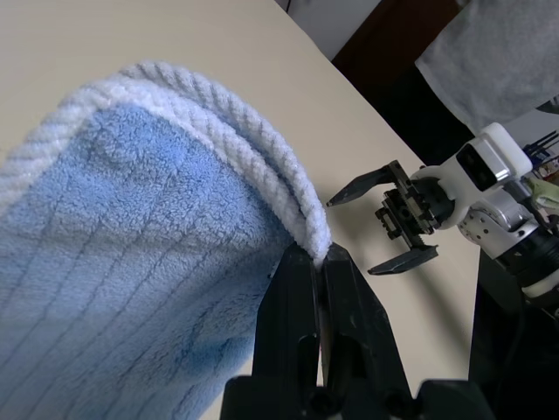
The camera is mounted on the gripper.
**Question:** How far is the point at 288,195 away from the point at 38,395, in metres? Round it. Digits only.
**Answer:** 0.12

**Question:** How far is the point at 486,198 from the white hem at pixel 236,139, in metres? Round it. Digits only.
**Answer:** 0.32

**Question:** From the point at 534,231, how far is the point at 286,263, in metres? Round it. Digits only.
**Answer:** 0.35

